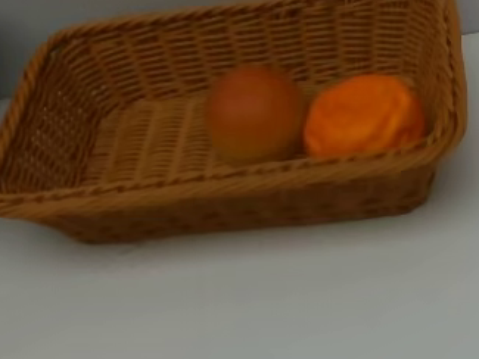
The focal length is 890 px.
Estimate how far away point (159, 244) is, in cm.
56.0
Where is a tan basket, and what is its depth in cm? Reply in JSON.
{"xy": [99, 158], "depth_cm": 62.4}
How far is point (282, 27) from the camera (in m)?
0.626
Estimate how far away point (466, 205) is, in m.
0.542
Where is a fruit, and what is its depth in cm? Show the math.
Location: (254, 103)
Edge pixels: (205, 115), (304, 115)
Size in pixels = 304 − 205 = 99 px
Real size ≈ 6.3 cm
Distance = focal length × real size / size in pixels = 890 × 6.3 / 99 = 56.6 cm
